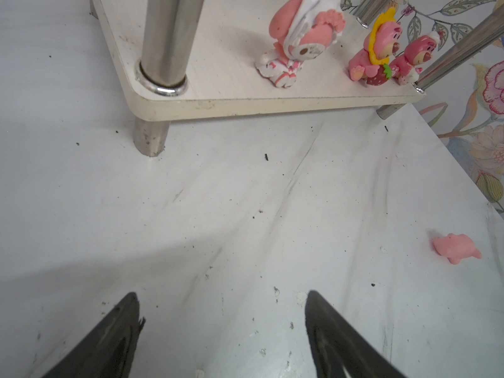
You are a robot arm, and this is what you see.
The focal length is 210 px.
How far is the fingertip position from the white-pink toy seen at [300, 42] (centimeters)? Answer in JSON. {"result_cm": 15.5}
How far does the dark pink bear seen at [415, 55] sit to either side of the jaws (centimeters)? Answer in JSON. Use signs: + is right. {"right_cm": 27.6}
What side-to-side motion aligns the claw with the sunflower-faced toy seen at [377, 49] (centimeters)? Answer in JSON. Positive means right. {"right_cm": 17.1}
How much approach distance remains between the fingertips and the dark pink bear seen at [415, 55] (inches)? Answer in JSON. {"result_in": 11.0}
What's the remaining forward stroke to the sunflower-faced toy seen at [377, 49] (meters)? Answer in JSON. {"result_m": 0.205}
